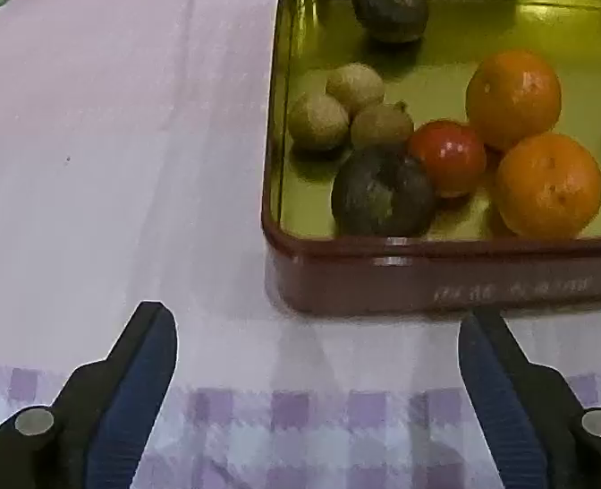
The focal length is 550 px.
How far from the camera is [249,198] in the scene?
222 millimetres

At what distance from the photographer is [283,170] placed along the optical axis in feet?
0.74

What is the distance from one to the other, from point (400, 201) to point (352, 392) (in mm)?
68

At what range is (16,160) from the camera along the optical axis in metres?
0.24

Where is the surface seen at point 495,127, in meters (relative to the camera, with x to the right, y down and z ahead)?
(0.076, -0.044, 0.202)

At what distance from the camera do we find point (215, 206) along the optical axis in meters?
0.22

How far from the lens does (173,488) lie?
17.0 cm

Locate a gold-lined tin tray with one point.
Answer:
[545, 279]

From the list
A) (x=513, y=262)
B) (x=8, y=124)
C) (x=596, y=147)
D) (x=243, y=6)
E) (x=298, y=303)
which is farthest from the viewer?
(x=243, y=6)

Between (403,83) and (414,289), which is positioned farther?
(403,83)

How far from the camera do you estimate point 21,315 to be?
0.20 metres

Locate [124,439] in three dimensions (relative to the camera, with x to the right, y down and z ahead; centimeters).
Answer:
(-2.9, 3.4, 8.6)

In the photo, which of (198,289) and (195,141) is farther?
(195,141)

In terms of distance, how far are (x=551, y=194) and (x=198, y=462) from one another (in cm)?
15.0

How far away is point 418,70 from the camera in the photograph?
0.25m

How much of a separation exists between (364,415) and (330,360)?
0.02 meters

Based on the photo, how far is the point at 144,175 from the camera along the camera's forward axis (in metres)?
0.23
